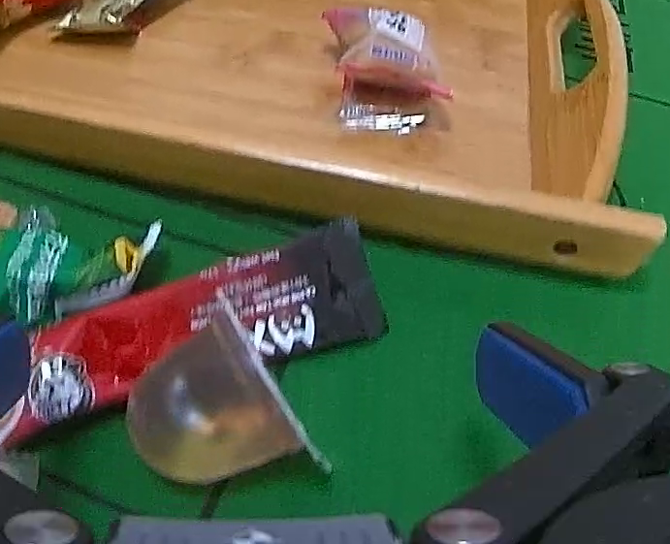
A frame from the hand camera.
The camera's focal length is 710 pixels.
Give me the depth of pixel column 666, row 412. (Unit: m) Roughly is fine. Leave out the unit.
0.09

Work out how far the jelly cup @ column 211, row 413 is from the camera's viewpoint. (Unit: m) Roughly is fine. Leave out the unit.
0.16

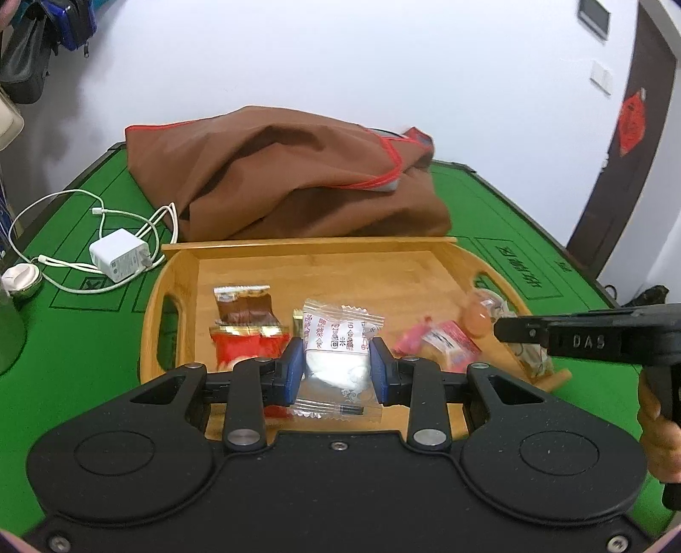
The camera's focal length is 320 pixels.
Give me the depth of the white rice-cake packet @ column 338, row 353. (Unit: m) Roughly is fine. Leave out the unit.
0.15

Work out how far pixel column 480, row 88 is from the camera's viewpoint. (Unit: m) Roughly is fine. Leave out the unit.
0.76

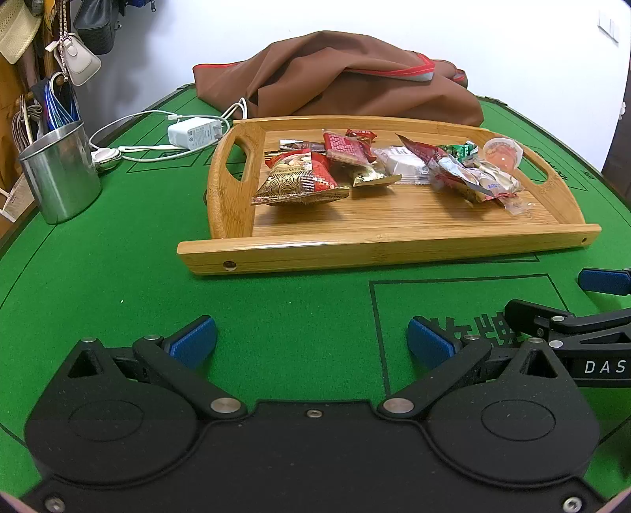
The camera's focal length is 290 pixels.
Give me the depth of the white wrapped sweet @ column 402, row 161. (Unit: m) Roughly is fine. Leave out the unit.
0.26

Work out how far the brown cloth bag @ column 342, row 78 is from the camera's viewpoint. (Unit: m) Roughly is fine. Leave out the unit.
0.34

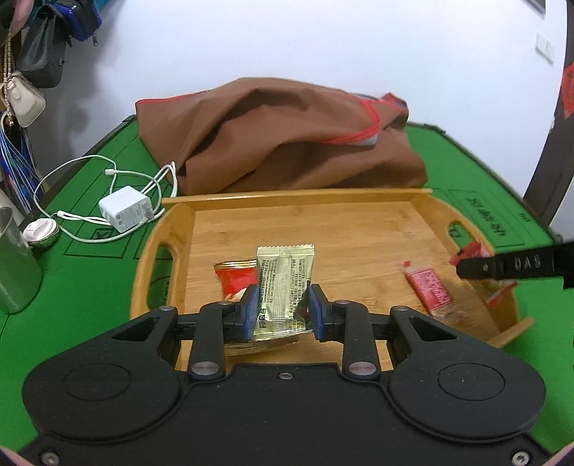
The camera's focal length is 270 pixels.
Give me the depth of the gold packet @ column 285, row 283. (Unit: m) Roughly is fine. Leave out the unit.
0.15

Work out how far the wooden tray @ column 359, row 195 is from the camera's viewpoint. (Unit: m) Roughly is fine. Leave out the unit.
0.34

